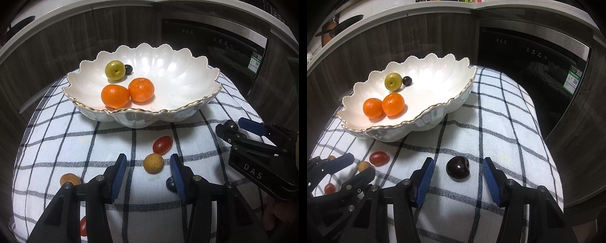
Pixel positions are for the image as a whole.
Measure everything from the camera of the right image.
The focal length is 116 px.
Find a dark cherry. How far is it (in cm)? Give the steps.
Location: (458, 168)
Endpoints: (445, 168), (469, 167)
Size in the image = √((469 - 445)² + (168 - 167)²) = 24 px
Real size ≈ 2.6 cm
Depth = focal length × real size / size in the image = 116 × 2.6 / 24 = 12.6 cm
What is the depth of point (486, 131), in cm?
17.2
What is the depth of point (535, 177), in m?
0.11
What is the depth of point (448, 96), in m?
0.22
